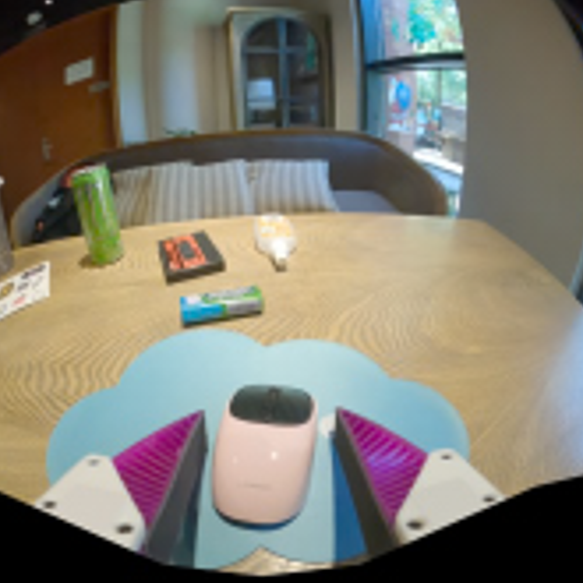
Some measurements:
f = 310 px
Q1. how far away is the point at column 355, row 535 from the camera in this shot
Answer in cm. Number only.
A1. 13.7

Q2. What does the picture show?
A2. A gripper's two jaws are around a pink mouse on a cloud-shaped mat, with several small items on a wooden table and a cushioned sofa behind it.

Q3. Which is closer to where the photo was taken from, the green bottle at column 97, row 213 or the light blue mat at column 178, row 397?
A3. light blue mat

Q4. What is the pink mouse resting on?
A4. A light blue mat

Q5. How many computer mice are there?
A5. There is one computer mouse.

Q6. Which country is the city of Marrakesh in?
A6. Morocco

Q7. quick q: the dark flat box at column 192, row 256 under 56 cm from the cam? Yes or no?
A7. yes

